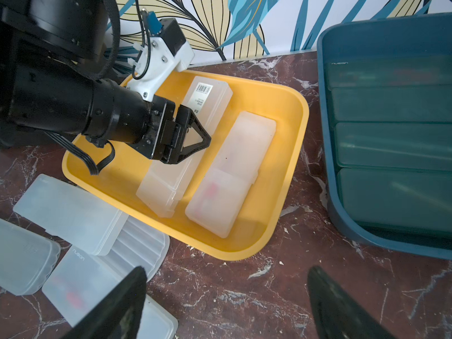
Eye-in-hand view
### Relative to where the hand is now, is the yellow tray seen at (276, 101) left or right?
right

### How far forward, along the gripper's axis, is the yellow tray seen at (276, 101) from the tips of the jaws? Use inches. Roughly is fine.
~10 inches

